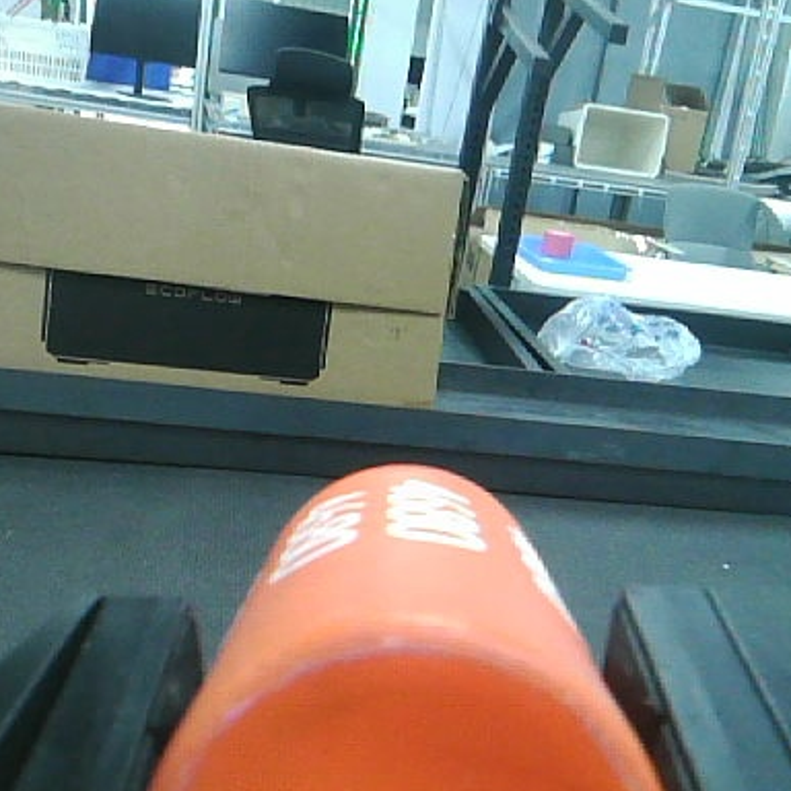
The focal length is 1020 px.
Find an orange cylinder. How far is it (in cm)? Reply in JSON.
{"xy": [402, 732], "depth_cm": 9.1}
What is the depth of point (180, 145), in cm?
85.4
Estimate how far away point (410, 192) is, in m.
0.89
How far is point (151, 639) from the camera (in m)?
0.10
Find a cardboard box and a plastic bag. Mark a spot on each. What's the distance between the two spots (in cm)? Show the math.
Cardboard box: at (77, 246), depth: about 85.7 cm
Plastic bag: at (596, 334), depth: about 169.3 cm
Gap across the image: about 61.0 cm
Depth gap = 169.3 - 85.7 = 83.6 cm
Distance = sqrt(gap across the image^2 + depth gap^2) = sqrt(61.0^2 + 83.6^2) = 103.5 cm
